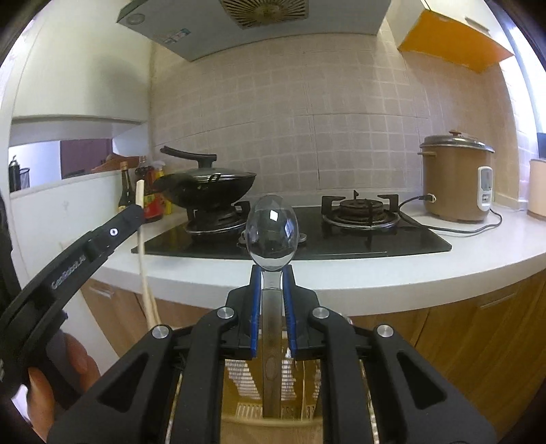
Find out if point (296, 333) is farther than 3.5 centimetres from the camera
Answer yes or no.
yes

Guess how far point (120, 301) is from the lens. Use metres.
about 0.410 metres

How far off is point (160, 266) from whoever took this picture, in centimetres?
about 36.7 centimetres

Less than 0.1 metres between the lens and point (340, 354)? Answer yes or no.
yes

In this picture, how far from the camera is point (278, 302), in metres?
about 0.118 metres

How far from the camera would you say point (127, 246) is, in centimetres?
about 50.0 centimetres

